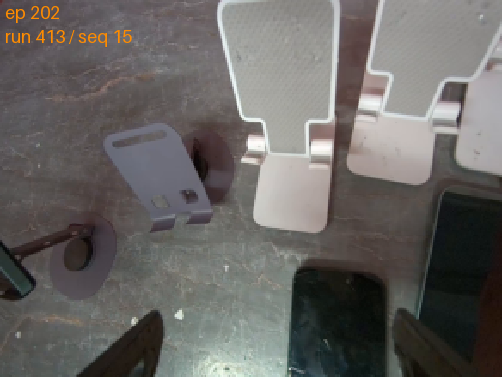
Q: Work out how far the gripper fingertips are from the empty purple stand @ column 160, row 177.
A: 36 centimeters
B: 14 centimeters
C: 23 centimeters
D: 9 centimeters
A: B
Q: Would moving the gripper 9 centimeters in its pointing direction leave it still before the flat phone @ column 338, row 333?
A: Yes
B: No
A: B
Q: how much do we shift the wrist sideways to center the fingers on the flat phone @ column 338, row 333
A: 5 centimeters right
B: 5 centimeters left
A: A
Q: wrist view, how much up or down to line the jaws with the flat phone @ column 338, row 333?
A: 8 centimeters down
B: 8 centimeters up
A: A
